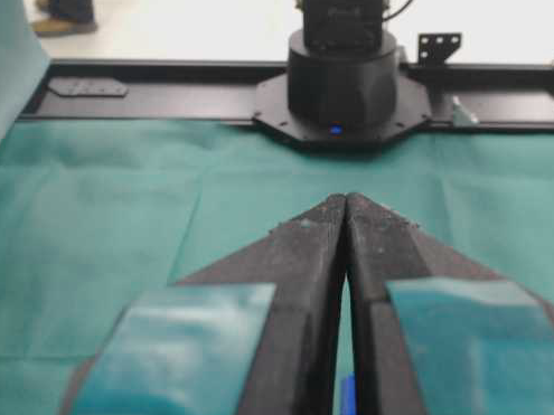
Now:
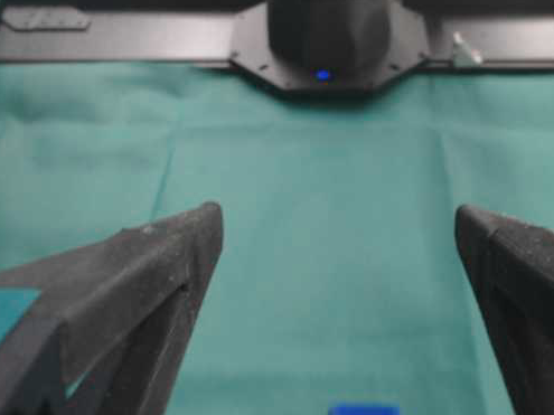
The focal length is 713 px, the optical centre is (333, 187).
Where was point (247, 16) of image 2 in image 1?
[268, 84]
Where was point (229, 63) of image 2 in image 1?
[253, 120]
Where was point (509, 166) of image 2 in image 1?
[504, 206]
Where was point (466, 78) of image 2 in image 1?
[464, 136]
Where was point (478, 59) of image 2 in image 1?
[475, 120]
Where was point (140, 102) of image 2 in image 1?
[173, 152]
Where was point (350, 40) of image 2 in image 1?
[361, 100]
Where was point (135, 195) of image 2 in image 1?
[168, 225]
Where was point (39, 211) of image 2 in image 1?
[82, 237]
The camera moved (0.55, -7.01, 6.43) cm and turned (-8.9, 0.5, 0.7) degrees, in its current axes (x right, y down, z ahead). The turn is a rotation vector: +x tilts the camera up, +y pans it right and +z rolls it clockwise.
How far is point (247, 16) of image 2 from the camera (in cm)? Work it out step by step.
Match in image 1: (268, 84)
Lens distortion: small
With the camera's turn undone = (268, 84) rotated by (8.9, -0.5, -0.7) degrees = (257, -32)
Disparity in y = -32 - 16 = -48 px
Pixels from centre = -32 - 187 = -219 px
Depth = (focal length * move down - pixels from centre * move ahead) / disparity = (713 * (-7.01) - (-219) * 6.43) / (-48) = (-4998.13 - (-1408.17)) / (-48) = -3589.96 / (-48) = 74.8 cm
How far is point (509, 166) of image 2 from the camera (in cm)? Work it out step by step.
Match in image 1: (504, 206)
Lens distortion: small
With the camera's turn undone = (504, 206) rotated by (8.9, -0.5, -0.7) degrees = (498, 93)
Disparity in y = 93 - 166 = -73 px
Pixels from centre = 93 - 187 = -94 px
Depth = (focal length * move down - pixels from centre * move ahead) / disparity = (713 * (-7.01) - (-94) * 6.43) / (-73) = (-4998.13 - (-604.42)) / (-73) = -4393.71 / (-73) = 60.2 cm
